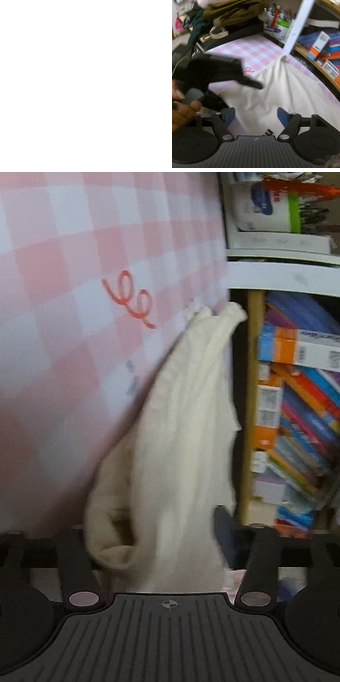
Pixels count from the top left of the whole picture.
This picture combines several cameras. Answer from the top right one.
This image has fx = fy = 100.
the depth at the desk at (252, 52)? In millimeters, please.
372 mm.

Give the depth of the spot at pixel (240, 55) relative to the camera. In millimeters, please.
344 mm.

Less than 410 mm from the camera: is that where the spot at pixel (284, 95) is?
Yes.

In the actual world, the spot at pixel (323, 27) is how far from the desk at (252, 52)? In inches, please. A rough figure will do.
13 in.

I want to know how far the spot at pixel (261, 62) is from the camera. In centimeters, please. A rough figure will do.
35 cm.

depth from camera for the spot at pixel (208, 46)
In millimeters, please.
334 mm.

